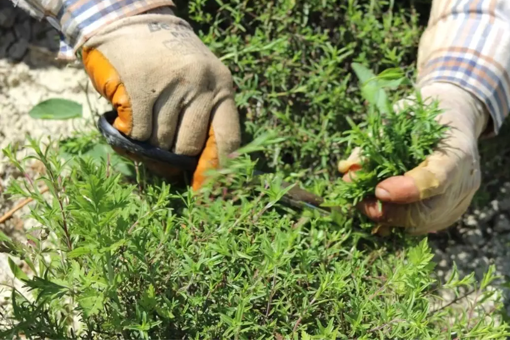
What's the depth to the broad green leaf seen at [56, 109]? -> 78.8 centimeters
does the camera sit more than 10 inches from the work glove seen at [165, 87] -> yes
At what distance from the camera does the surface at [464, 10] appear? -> 77.5 centimeters
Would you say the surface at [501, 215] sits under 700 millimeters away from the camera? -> no
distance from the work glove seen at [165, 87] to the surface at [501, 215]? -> 38.9 centimeters
